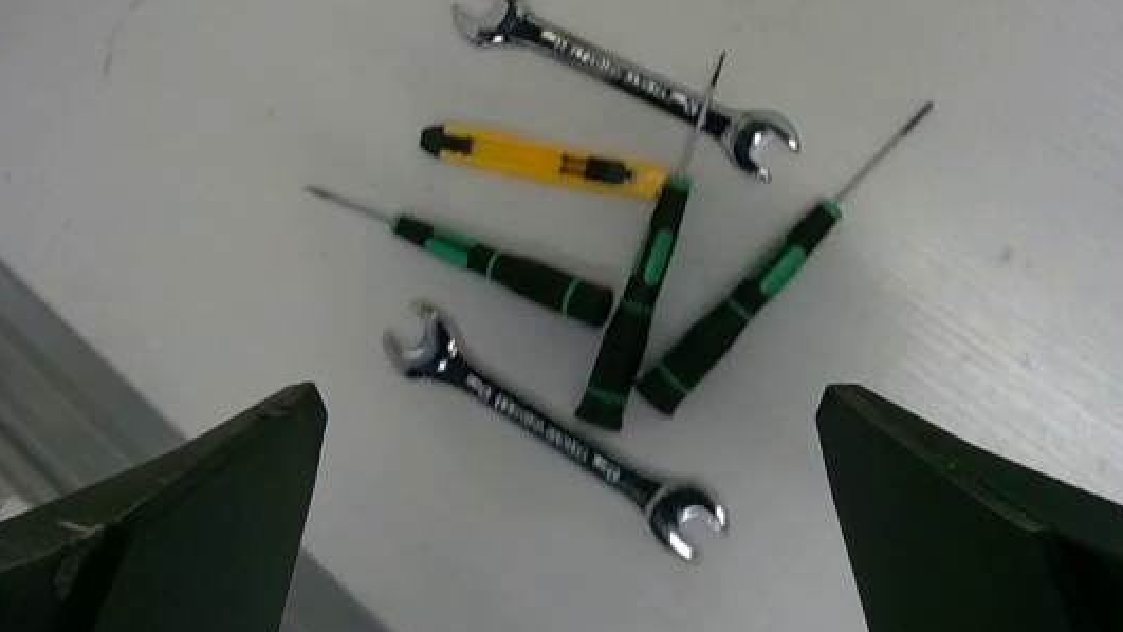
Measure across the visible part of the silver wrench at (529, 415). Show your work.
Physical span ~ 12.9 cm
Endpoints: (420, 341), (688, 522)
Span in the image = sqrt((688 - 420)**2 + (522 - 341)**2) = 323 px
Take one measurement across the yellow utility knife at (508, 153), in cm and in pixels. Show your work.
Physical span ~ 10.2 cm
Endpoints: (421, 136), (663, 185)
Span in the image = sqrt((663 - 421)**2 + (185 - 136)**2) = 247 px
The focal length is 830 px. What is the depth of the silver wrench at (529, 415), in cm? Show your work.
Depth = focal length * physical span / span in the image = 830 * 12.9 / 323 = 33.1 cm
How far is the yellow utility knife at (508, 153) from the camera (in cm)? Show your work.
Depth = focal length * physical span / span in the image = 830 * 10.2 / 247 = 34.3 cm
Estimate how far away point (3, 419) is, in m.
0.43
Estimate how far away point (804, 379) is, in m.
0.30
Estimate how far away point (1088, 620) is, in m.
0.07
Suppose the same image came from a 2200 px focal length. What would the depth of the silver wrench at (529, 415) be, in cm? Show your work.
Depth = focal length * physical span / span in the image = 2200 * 12.9 / 323 = 87.9 cm
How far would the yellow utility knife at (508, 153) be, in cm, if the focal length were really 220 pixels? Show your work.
Depth = focal length * physical span / span in the image = 220 * 10.2 / 247 = 9.1 cm
